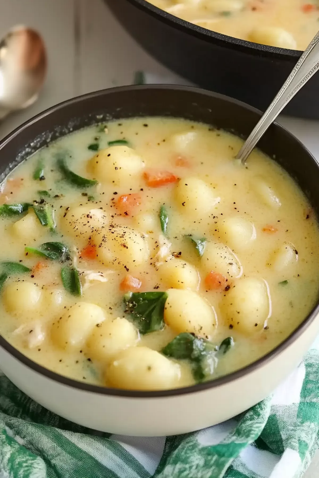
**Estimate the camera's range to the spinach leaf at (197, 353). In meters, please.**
About 0.38m.

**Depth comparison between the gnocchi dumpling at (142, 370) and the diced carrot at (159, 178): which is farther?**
The diced carrot.

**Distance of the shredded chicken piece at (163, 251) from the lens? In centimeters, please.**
About 42cm.

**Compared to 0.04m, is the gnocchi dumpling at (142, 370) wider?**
No.

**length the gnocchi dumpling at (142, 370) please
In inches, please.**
About 1in.

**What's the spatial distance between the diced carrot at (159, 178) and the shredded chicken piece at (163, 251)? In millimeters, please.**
About 48mm.

